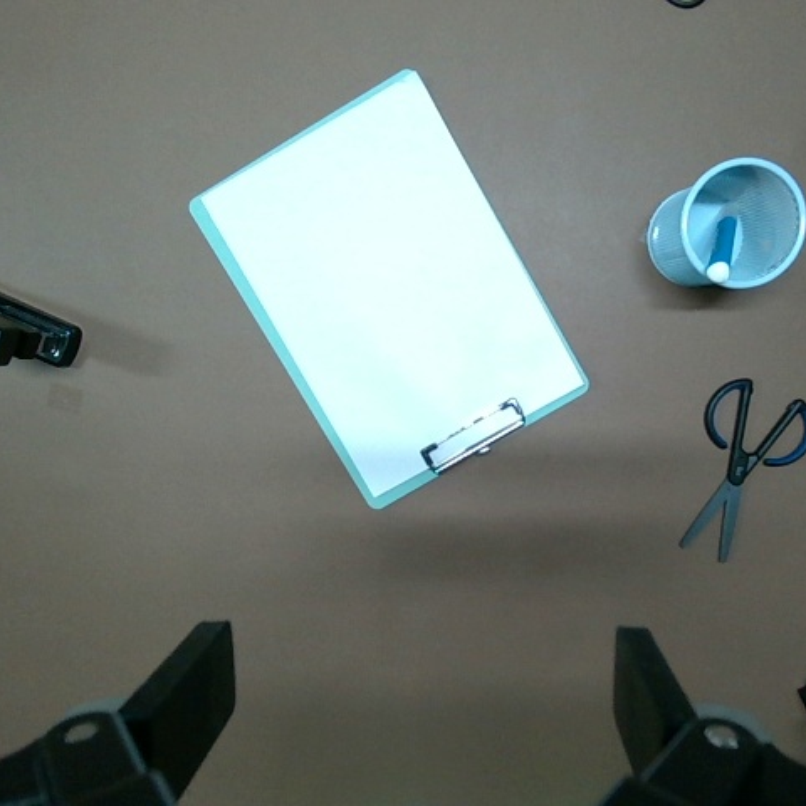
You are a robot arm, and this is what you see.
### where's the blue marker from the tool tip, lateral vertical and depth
Right by 18.7 cm / up by 12.6 cm / forward by 30.2 cm

